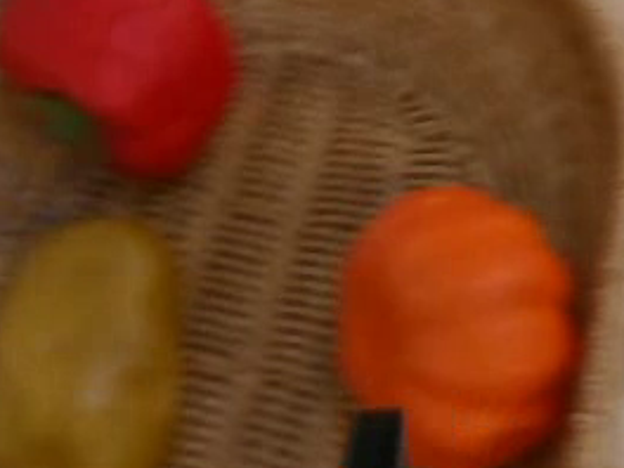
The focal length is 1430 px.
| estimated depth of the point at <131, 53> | 46 cm |
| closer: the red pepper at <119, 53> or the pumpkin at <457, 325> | the pumpkin |
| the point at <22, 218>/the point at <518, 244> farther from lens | the point at <22, 218> |
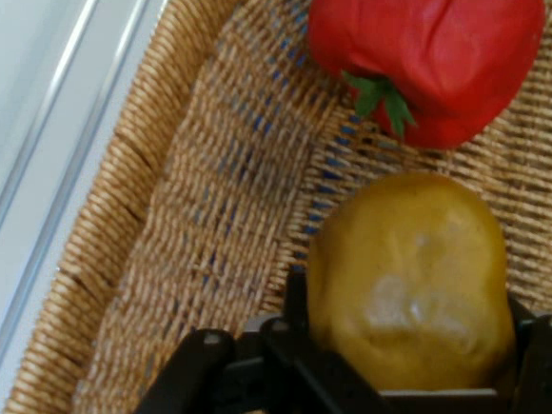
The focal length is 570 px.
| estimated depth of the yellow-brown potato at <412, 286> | 14 cm |
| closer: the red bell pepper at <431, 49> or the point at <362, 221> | the point at <362, 221> |
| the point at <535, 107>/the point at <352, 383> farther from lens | the point at <535, 107> |
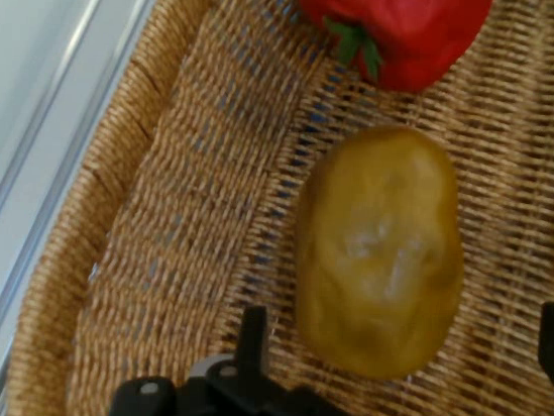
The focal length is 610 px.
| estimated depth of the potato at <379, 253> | 20 cm |
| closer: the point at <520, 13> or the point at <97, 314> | the point at <97, 314> |
